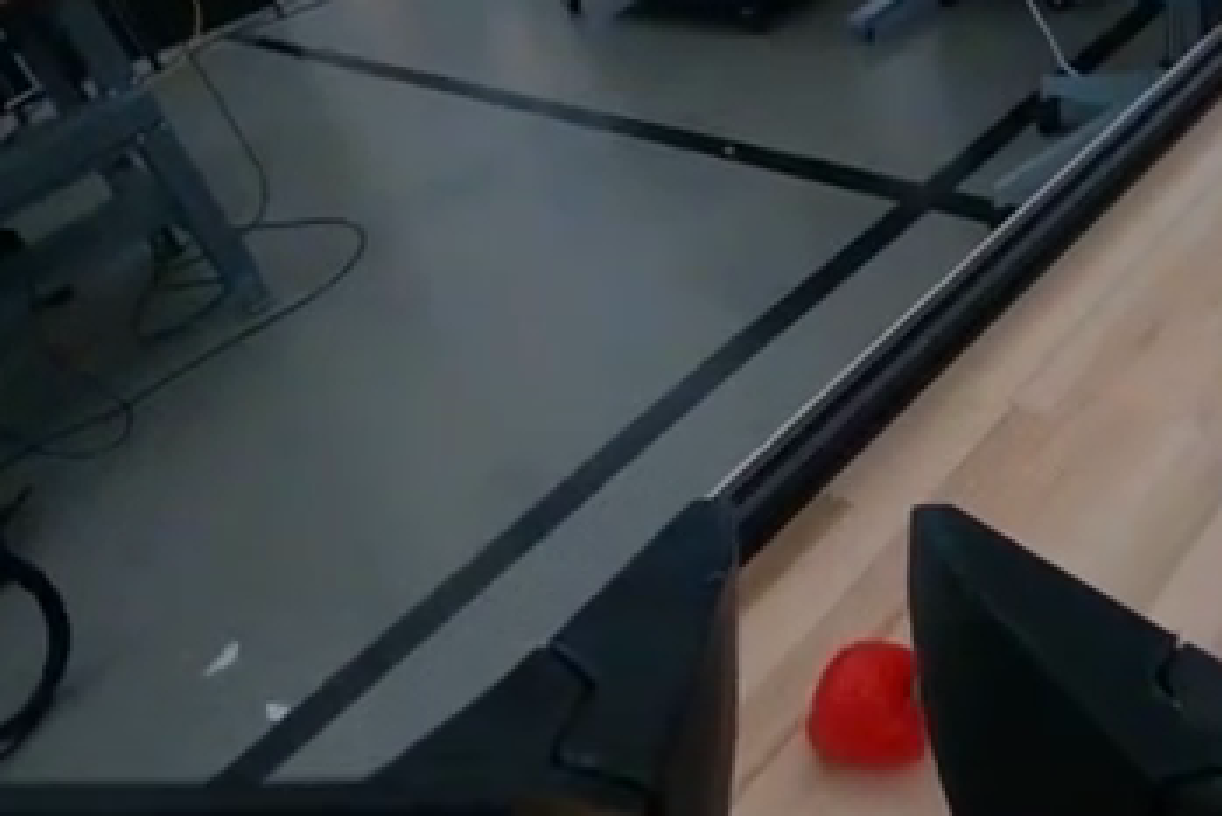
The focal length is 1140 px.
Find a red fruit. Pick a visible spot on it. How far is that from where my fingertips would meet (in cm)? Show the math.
Where the fingertips would meet: pixel (826, 565), depth ≈ 11.0 cm
Red fruit: pixel (866, 719), depth ≈ 34.2 cm
Ahead = object depth - fingertip depth = 34.2 - 11.0 = 23.2 cm
Right of the fingertips ≈ 3.4 cm
Down from the fingertips ≈ 8.7 cm
Straight-line distance = √(ahead² + right² + down²) = √(23.2² + 3.4² + 8.7²) = 25.0 cm
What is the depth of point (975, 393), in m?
0.479
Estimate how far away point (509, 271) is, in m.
2.505
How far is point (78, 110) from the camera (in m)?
2.361
